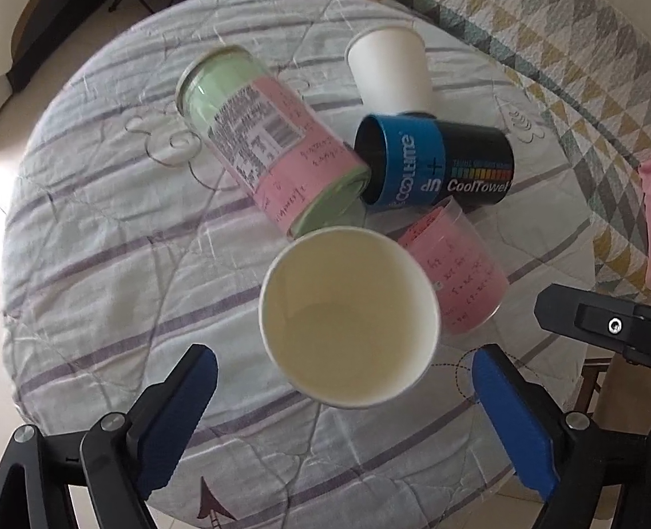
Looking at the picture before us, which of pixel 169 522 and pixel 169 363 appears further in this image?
pixel 169 522

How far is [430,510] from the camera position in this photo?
186 millimetres

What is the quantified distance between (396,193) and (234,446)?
18.3 cm

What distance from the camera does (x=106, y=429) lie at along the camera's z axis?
0.07 m

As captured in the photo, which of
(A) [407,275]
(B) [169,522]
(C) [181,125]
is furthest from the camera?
(B) [169,522]

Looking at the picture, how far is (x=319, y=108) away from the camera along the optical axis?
10.77 inches

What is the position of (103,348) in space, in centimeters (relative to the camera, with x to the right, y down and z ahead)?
(-13.7, 5.3, 18.2)

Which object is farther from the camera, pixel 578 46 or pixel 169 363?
pixel 578 46

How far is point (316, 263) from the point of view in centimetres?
15.1

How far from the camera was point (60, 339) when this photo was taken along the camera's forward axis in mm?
176

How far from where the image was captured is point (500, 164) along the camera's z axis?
22.1 centimetres

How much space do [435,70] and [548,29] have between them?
98.2 cm

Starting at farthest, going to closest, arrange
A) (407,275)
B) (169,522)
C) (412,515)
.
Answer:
(169,522)
(412,515)
(407,275)

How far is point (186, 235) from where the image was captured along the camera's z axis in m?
0.22

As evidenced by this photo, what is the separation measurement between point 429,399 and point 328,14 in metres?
0.39

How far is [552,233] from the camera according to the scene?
0.28 m

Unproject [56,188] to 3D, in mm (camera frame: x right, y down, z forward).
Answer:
(-206, -55, 206)

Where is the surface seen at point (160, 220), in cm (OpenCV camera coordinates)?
(-11.1, -2.9, 21.7)

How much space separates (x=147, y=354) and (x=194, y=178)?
0.402 feet

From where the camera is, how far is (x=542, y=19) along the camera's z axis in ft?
2.60

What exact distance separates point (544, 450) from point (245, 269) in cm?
19.1

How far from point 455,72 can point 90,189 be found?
0.37m

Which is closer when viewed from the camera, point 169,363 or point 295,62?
point 169,363
